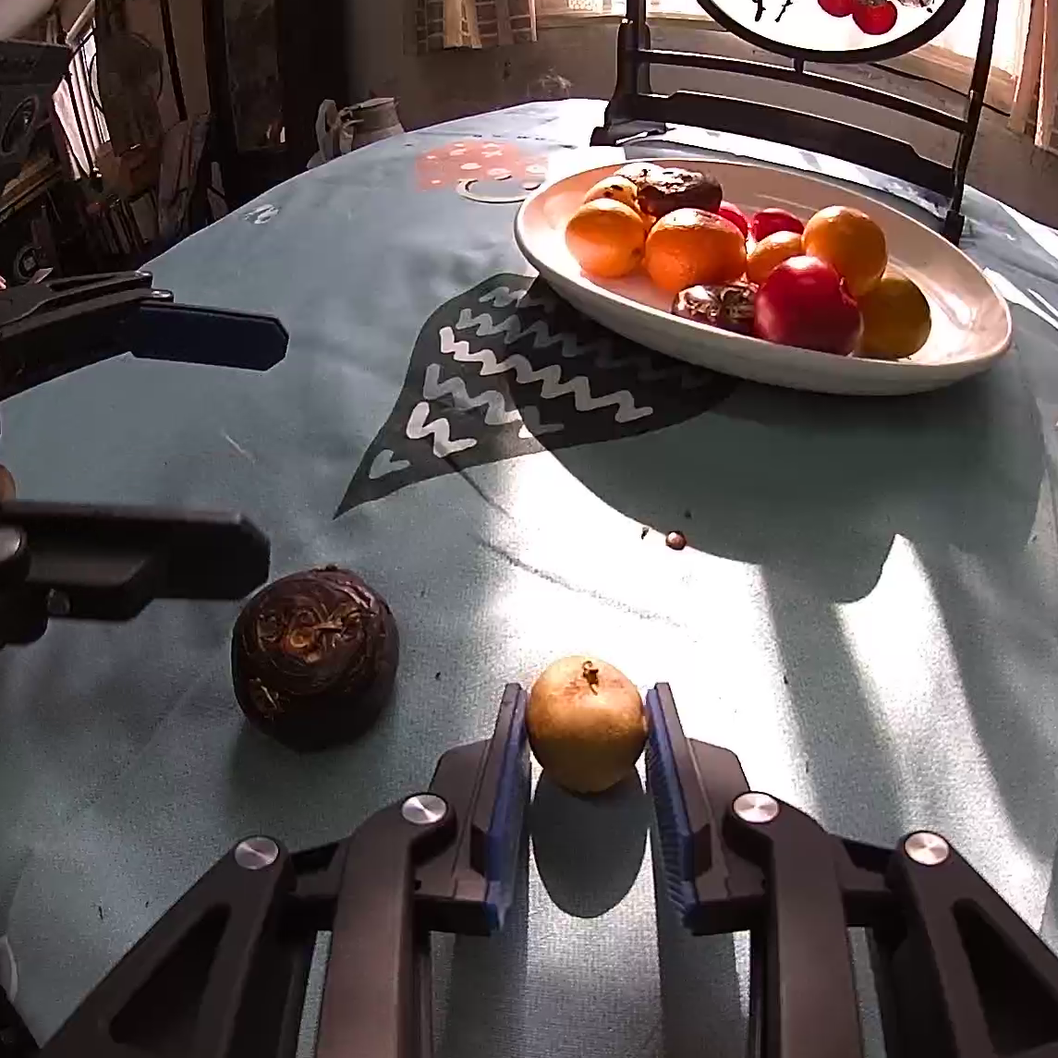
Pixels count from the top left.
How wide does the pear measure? Best guess: 2.3 centimetres.
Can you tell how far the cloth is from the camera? I'd estimate 12.8 centimetres.
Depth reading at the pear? Somewhere near 10.4 centimetres.
